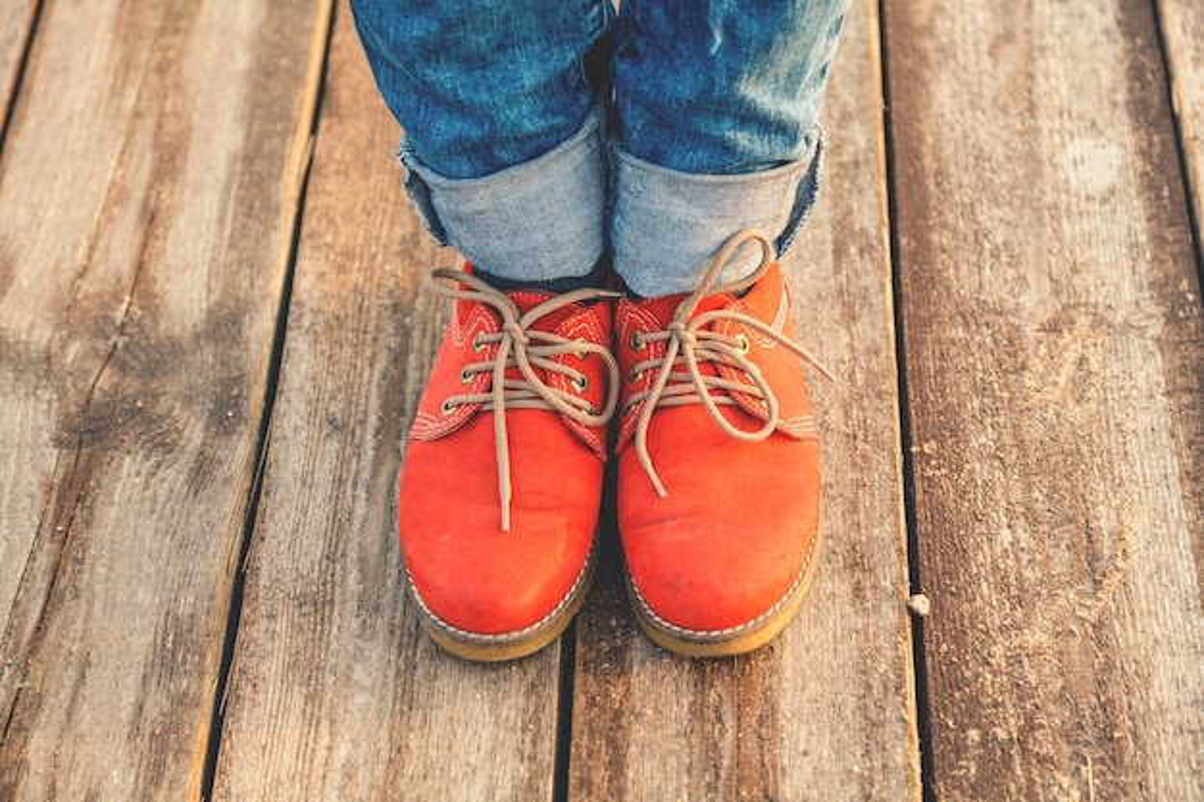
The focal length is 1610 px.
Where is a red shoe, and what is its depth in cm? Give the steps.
Location: (716, 464)
Endpoints: (716, 256), (716, 652)
Size in pixels = 652 - 256 = 396 px
Real size ~ 19.3 cm
Distance = focal length * real size / size in pixels = 1610 * 19.3 / 396 = 78.5 cm
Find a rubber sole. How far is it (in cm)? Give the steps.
Location: (726, 635)
Endpoints: (649, 637), (810, 587)
Size in pixels = sqrt((810 - 649)**2 + (637 - 587)**2) = 169 px
Real size ~ 8.2 cm
Distance = focal length * real size / size in pixels = 1610 * 8.2 / 169 = 78.1 cm
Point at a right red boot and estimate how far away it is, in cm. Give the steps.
Location: (506, 468)
Endpoints: (479, 656), (533, 291)
Size in pixels = sqrt((533 - 479)**2 + (656 - 291)**2) = 369 px
Real size ~ 18.1 cm
Distance = focal length * real size / size in pixels = 1610 * 18.1 / 369 = 79.0 cm
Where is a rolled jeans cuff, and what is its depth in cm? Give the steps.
Location: (522, 210)
Endpoints: (420, 214), (604, 204)
Size in pixels = sqrt((604 - 420)**2 + (214 - 204)**2) = 184 px
Real size ~ 8.5 cm
Distance = focal length * real size / size in pixels = 1610 * 8.5 / 184 = 74.4 cm
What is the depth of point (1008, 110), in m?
0.965
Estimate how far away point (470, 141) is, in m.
0.703
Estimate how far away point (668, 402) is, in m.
0.796
